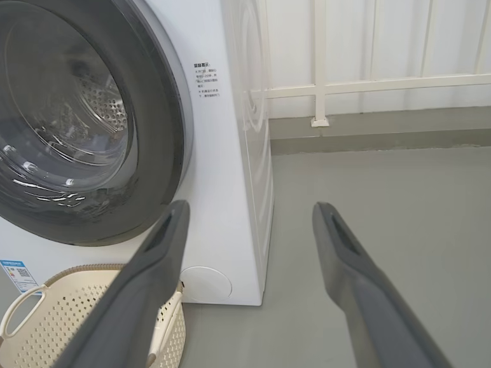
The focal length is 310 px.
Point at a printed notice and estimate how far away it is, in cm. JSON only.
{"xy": [206, 72], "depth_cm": 40.9}
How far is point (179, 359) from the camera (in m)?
0.514
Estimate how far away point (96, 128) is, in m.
0.519
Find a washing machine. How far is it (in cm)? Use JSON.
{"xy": [67, 42], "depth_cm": 44.6}
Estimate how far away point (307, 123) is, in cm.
121.3
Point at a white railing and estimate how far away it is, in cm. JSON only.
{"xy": [381, 85], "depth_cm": 115.1}
